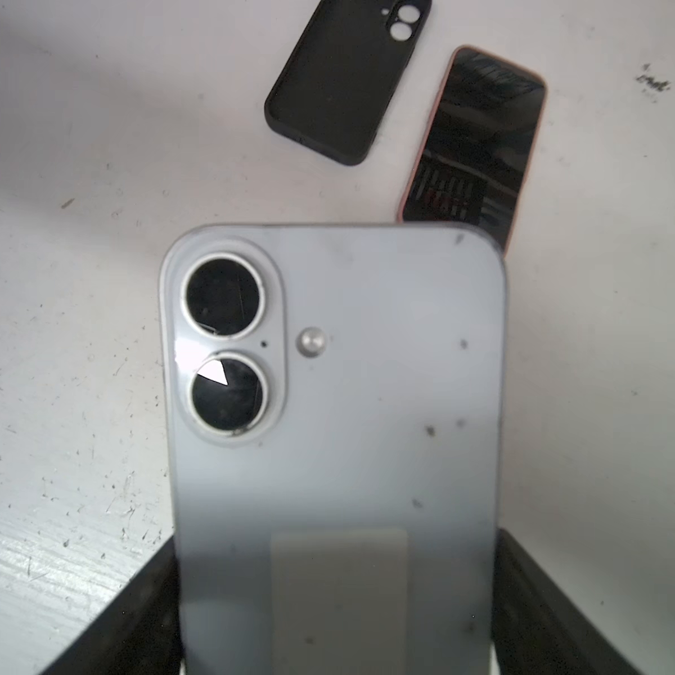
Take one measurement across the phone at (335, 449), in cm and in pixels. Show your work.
True size: about 7.0 cm
Opposite edges: (169, 449), (500, 449)
Apparent size = 500 - 169 = 331 px
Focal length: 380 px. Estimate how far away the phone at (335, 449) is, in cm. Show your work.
Distance from the camera = focal length * true size / apparent size = 380 * 7.0 / 331 = 8.0 cm
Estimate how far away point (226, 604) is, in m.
0.081
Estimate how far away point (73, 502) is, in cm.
19.4
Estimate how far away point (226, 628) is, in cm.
8.2
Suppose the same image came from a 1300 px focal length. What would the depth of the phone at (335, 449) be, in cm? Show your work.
Distance from the camera = focal length * true size / apparent size = 1300 * 7.0 / 331 = 27.5 cm
